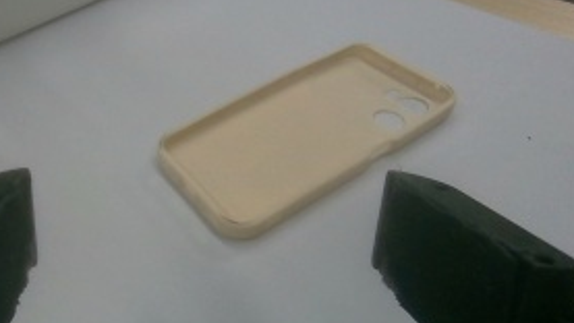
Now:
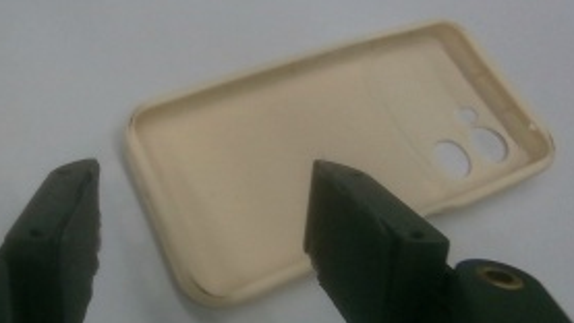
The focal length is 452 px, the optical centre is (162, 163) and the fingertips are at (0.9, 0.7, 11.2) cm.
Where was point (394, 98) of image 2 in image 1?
[337, 96]
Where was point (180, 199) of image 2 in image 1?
[206, 182]
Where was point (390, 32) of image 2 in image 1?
[320, 59]
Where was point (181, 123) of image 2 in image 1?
[195, 141]
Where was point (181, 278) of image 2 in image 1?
[217, 223]
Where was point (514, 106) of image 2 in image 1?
[422, 79]
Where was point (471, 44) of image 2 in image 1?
[378, 52]
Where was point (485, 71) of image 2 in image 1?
[395, 65]
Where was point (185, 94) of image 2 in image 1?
[193, 122]
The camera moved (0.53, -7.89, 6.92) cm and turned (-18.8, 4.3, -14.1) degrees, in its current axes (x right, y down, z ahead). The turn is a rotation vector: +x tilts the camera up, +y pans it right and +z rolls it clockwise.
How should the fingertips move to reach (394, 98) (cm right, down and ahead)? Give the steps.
Match in image 1: (337, 96)
Lens distortion: small
Corrected for the turn = (337, 96) rotated by (18.8, -4.3, 14.1) degrees = (344, -17)
Disparity in y = -17 - 98 = -115 px
Pixels from centre = -17 - 163 = -180 px
Depth = (focal length × move down - pixels from centre × move ahead) / disparity = (452 × (-7.89) - (-180) × 6.92) / (-115) = (-3566.28 - (-1245.6)) / (-115) = -2320.68 / (-115) = 20.2 cm
Right of the camera = (x - centre x) × depth / focal length = (394 - 162) × 20.2 / 452 = 10.4 cm
Down from the camera = (y - centre y) × depth / focal length = (98 - 163) × 20.2 / 452 = -2.9 cm
From the fingertips = (right, down, depth) - fingertips = (10.4, -2.9, 20.2) - (0.9, 0.7, 11.2) = (9.5, -3.6, 9.0) cm
If I closed now, would that point be between the fingertips? no
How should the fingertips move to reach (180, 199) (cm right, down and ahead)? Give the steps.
Match in image 1: (206, 182)
Lens distortion: small
Corrected for the turn = (206, 182) rotated by (18.8, -4.3, 14.1) degrees = (186, 38)
Disparity in y = 38 - 199 = -161 px
Pixels from centre = 38 - 163 = -125 px
Depth = (focal length × move down - pixels from centre × move ahead) / disparity = (452 × (-7.89) - (-125) × 6.92) / (-161) = (-3566.28 - (-865)) / (-161) = -2701.28 / (-161) = 16.8 cm
Right of the camera = (x - centre x) × depth / focal length = (180 - 162) × 16.8 / 452 = 0.7 cm
Down from the camera = (y - centre y) × depth / focal length = (199 - 163) × 16.8 / 452 = 1.3 cm
From the fingertips = (right, down, depth) - fingertips = (0.7, 1.3, 16.8) - (0.9, 0.7, 11.2) = (-0.2, 0.6, 5.6) cm
If I closed now, would that point be between the fingertips? no
